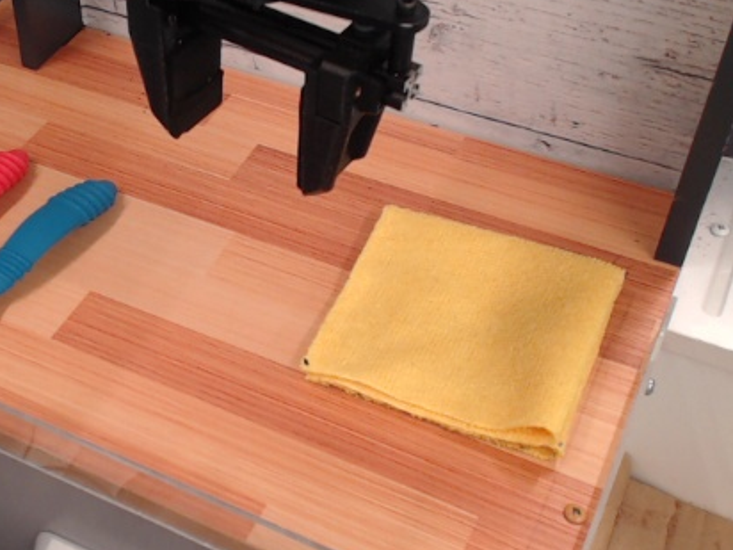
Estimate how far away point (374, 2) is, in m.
0.284
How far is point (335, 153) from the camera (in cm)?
31.0
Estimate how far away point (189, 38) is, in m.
0.333
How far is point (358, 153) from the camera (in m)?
0.336
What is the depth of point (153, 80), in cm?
33.7
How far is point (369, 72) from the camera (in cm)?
29.5
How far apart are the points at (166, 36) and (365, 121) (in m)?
0.065
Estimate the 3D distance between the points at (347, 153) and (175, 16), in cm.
6.7
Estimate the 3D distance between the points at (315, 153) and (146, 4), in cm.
6.6
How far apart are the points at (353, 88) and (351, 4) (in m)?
0.022
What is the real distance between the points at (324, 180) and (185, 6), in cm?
6.6
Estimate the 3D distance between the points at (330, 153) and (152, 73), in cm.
6.5
